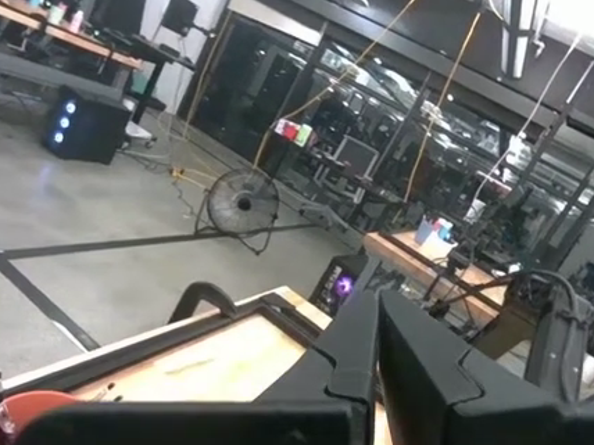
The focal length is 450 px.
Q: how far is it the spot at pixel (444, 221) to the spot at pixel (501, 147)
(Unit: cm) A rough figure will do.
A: roughly 209 centimetres
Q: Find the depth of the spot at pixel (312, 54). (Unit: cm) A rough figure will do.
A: roughly 487 centimetres
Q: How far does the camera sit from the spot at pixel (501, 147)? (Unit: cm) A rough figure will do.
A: roughly 429 centimetres
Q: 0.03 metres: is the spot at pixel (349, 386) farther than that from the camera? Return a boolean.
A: true
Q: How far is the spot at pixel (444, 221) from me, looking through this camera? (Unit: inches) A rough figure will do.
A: roughly 106 inches
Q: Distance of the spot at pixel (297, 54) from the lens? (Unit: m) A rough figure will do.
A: roughly 4.92 metres
